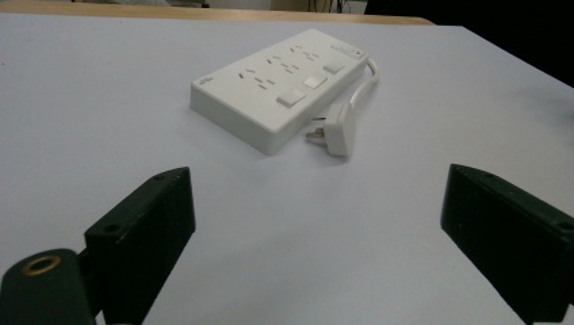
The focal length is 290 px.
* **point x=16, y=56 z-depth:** 256 millimeters.
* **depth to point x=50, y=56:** 266 millimeters.
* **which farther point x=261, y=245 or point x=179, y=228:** Point x=261, y=245.
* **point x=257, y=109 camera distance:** 233 millimeters.
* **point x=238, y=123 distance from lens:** 231 millimeters.
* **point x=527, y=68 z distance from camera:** 534 millimeters.
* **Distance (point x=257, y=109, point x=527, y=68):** 567 millimeters.
